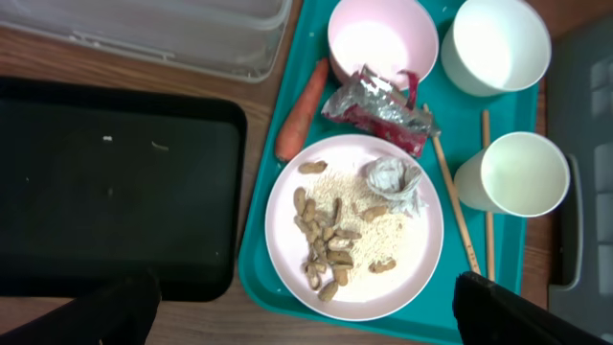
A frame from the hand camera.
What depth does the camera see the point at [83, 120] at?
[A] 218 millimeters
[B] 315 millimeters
B
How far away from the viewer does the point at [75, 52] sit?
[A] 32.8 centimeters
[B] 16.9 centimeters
A
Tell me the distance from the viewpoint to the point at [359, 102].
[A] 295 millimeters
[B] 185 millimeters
A
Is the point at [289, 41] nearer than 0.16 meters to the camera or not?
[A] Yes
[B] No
B
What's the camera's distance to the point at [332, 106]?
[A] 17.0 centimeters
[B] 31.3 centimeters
B
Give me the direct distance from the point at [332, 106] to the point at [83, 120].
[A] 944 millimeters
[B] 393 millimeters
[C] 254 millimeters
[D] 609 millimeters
C
